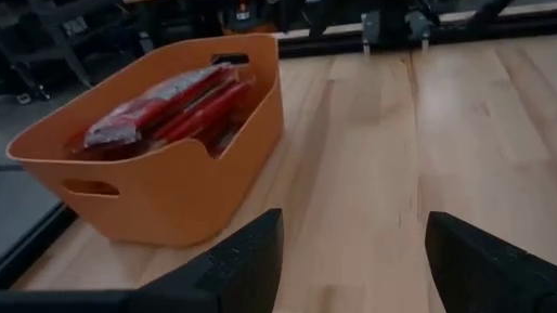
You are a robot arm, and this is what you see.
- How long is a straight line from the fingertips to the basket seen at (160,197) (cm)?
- ~22.4 centimetres
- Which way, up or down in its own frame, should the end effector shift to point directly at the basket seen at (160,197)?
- down
